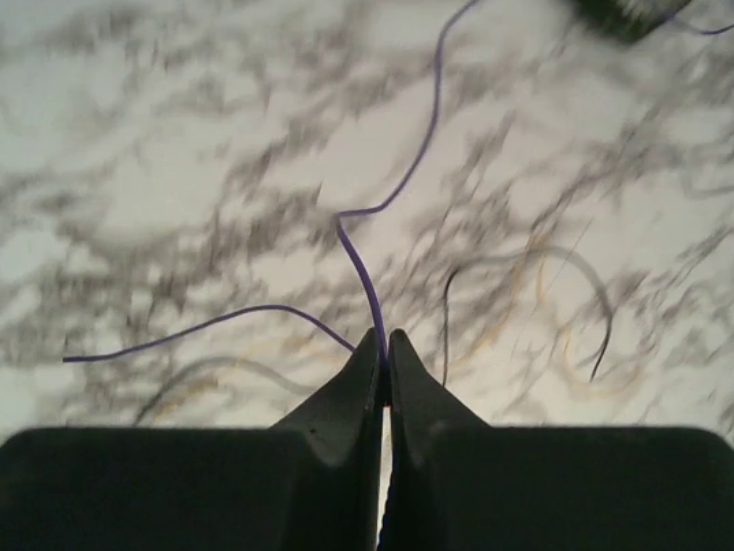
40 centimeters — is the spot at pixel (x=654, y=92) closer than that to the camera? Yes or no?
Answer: no
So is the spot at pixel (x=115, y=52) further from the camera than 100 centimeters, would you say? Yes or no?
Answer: no
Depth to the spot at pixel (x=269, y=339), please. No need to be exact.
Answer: 47 centimeters
